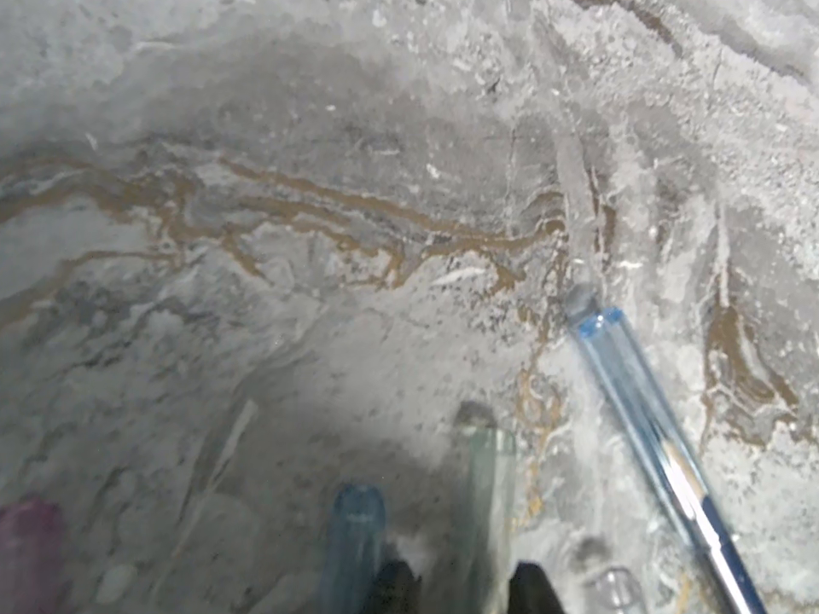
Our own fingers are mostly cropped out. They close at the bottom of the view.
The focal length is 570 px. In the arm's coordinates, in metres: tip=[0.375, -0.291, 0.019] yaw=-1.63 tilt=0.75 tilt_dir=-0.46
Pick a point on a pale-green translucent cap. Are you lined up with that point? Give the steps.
Pale-green translucent cap: pixel (488, 494)
Spot straight below the gripper: (456, 596)
Error right in the image ≈ 0.006 m
Error up in the image ≈ 0.015 m
Image right, in the arm's axes = (cos(yaw), sin(yaw)) = (cos(-1.63), sin(-1.63)) = (-0.059, -0.998)
Image up, in the arm's axes = (-sin(yaw), cos(yaw)) = (0.998, -0.059)
Move = error right * image right + error up * image up = 0.006 * (-0.059, -0.998) + 0.015 * (0.998, -0.059) = (0.015, -0.007) m
Target = tip + move = (0.375, -0.291) + (0.015, -0.007) = (0.390, -0.298) m
Distance to move = sqrt(0.015^2 + (-0.007)^2) = 0.017 m
Lined up (within 0.02 m)? 0.017 < 0.02, so yes
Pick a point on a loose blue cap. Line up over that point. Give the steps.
Loose blue cap: pixel (357, 547)
Spot straight below the gripper: (456, 596)
Error right in the image ≈ -0.018 m
Error up in the image ≈ 0.009 m
Image right, in the arm's axes = (cos(yaw), sin(yaw)) = (cos(-1.63), sin(-1.63)) = (-0.059, -0.998)
Image up, in the arm's axes = (-sin(yaw), cos(yaw)) = (0.998, -0.059)
Move = error right * image right + error up * image up = -0.018 * (-0.059, -0.998) + 0.009 * (0.998, -0.059) = (0.010, 0.017) m
Target = tip + move = (0.375, -0.291) + (0.010, 0.017) = (0.385, -0.274) m
Distance to move = sqrt(0.010^2 + 0.017^2) = 0.01972 m
Already lined up (within 0.02 m)? 0.01972 < 0.02, so yes
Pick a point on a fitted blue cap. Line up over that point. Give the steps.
Fitted blue cap: pixel (616, 362)
Spot straight below the gripper: (456, 596)
Error right in the image ≈ 0.031 m
Error up in the image ≈ 0.038 m
Image right, in the arm's axes = (cos(yaw), sin(yaw)) = (cos(-1.63), sin(-1.63)) = (-0.059, -0.998)
Image up, in the arm's axes = (-sin(yaw), cos(yaw)) = (0.998, -0.059)
Move = error right * image right + error up * image up = 0.031 * (-0.059, -0.998) + 0.038 * (0.998, -0.059) = (0.036, -0.033) m
Target = tip + move = (0.375, -0.291) + (0.036, -0.033) = (0.411, -0.324) m
Distance to move = sqrt(0.036^2 + (-0.033)^2) = 0.049 m
Already lined up (within 0.02 m)? 0.049 >= 0.02, so no
